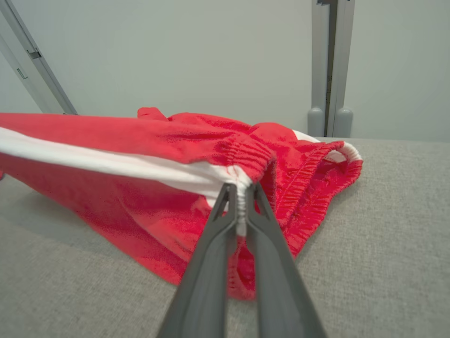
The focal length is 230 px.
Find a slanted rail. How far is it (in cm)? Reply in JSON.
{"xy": [23, 56], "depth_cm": 82.0}
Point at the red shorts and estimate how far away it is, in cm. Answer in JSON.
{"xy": [121, 188], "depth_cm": 15.6}
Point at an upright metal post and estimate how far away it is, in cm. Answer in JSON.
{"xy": [341, 61], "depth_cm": 50.9}
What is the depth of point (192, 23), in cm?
57.3
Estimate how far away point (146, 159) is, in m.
0.135
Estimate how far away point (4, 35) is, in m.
0.767
